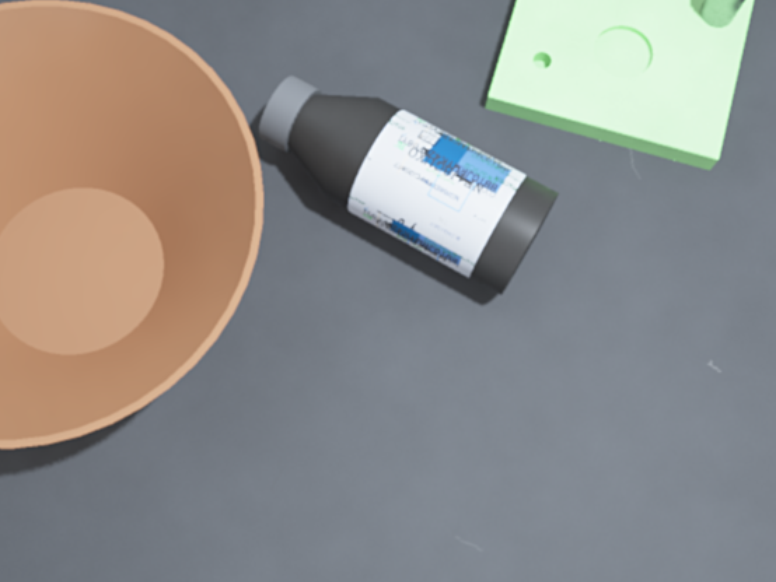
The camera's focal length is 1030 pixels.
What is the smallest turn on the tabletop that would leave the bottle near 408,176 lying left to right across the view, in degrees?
30

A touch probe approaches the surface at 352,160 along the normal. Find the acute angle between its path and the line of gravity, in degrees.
32

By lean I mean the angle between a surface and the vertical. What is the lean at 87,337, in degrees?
90

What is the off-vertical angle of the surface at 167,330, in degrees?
33

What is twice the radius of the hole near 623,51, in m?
0.03

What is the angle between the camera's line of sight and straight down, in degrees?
17

